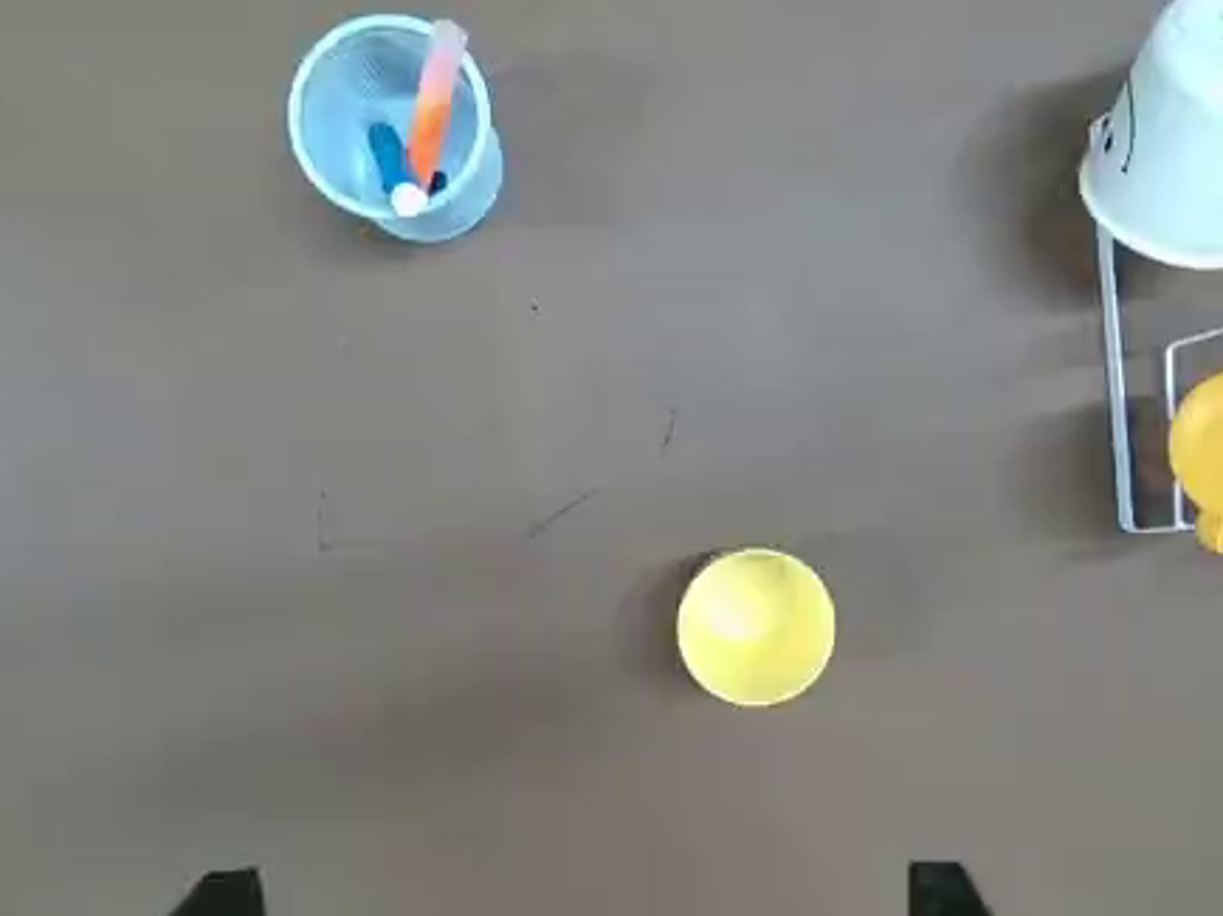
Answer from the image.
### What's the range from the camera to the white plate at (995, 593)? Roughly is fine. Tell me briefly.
This image doesn't seem to have a white plate in it.

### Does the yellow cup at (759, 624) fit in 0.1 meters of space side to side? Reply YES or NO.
YES

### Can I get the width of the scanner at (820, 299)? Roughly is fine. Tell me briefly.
This photo doesn't show any scanner.

